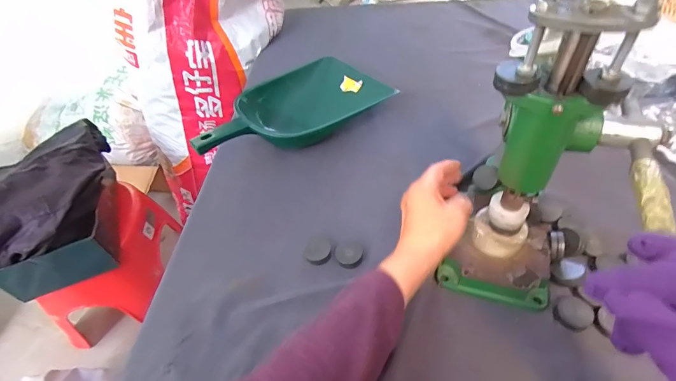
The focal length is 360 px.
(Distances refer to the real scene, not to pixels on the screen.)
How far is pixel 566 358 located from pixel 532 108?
0.825 ft

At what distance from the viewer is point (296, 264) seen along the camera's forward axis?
454mm

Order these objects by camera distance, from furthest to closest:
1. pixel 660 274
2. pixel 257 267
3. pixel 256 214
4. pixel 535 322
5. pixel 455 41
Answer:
pixel 455 41 → pixel 256 214 → pixel 257 267 → pixel 535 322 → pixel 660 274

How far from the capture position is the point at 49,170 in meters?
0.685

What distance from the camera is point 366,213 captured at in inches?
20.28

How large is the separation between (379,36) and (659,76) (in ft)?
1.736

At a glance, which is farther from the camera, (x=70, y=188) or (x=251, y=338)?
(x=70, y=188)

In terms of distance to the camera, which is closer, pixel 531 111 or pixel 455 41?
pixel 531 111

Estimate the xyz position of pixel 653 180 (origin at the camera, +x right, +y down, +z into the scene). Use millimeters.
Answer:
(233, -7, 265)

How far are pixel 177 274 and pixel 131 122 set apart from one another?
83.8 cm

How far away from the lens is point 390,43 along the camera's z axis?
2.711 ft

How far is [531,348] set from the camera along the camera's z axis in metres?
0.361

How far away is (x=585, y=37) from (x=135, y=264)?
0.865 m

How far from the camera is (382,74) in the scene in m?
0.721

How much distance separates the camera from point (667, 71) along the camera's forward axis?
0.496m

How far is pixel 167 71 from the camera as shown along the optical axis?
31.24 inches

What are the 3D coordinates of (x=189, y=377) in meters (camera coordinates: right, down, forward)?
(-0.153, 0.192, 0.368)

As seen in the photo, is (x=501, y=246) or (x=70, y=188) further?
(x=70, y=188)

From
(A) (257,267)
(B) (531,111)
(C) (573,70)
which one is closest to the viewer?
(C) (573,70)

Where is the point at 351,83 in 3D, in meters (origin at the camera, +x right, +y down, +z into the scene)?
(0.024, -0.191, 0.637)

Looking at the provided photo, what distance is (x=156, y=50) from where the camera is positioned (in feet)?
2.475

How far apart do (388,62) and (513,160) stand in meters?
0.517

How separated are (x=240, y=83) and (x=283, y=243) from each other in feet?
1.648
